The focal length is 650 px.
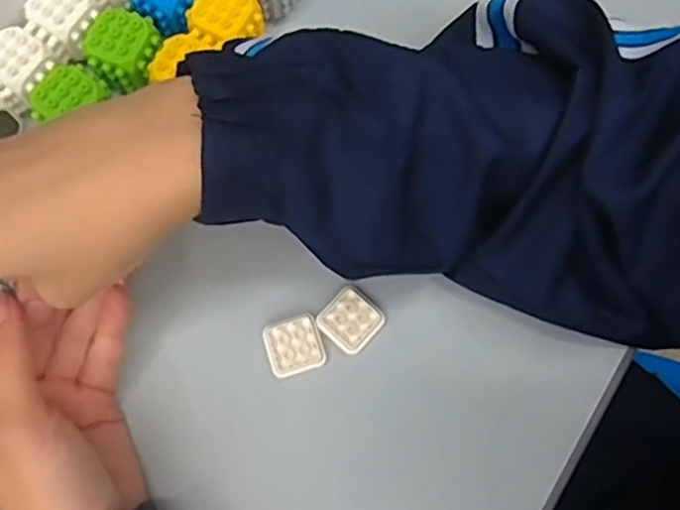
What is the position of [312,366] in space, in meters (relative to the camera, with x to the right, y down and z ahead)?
(-0.014, 0.056, 0.328)

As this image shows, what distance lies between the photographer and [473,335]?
1.100 ft

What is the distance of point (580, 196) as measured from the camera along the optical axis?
0.892 feet

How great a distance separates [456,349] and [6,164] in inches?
8.71

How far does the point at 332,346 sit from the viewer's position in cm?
33.3

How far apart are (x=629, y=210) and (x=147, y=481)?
25.2 cm

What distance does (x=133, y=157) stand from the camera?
22.0cm

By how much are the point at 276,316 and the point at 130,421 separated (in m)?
0.089

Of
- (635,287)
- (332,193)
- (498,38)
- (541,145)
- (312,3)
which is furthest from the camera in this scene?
(312,3)

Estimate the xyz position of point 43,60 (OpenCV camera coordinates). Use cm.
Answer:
(-15.6, -10.3, 34.3)

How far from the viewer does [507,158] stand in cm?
25.9

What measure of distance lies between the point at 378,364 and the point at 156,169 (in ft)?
0.537

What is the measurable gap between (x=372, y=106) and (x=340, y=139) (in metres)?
0.017

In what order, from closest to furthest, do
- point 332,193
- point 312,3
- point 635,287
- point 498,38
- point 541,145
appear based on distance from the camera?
point 332,193, point 541,145, point 635,287, point 498,38, point 312,3

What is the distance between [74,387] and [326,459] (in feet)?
0.410

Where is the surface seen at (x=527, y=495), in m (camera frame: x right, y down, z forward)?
(0.092, 0.118, 0.321)

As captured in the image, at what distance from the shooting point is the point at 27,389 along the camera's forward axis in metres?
0.264

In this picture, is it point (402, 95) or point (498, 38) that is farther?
point (498, 38)

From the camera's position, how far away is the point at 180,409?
0.327m

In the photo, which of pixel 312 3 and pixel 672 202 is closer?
pixel 672 202

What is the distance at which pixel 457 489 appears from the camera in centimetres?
32.2

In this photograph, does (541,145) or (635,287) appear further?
(635,287)

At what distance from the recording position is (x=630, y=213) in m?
0.270
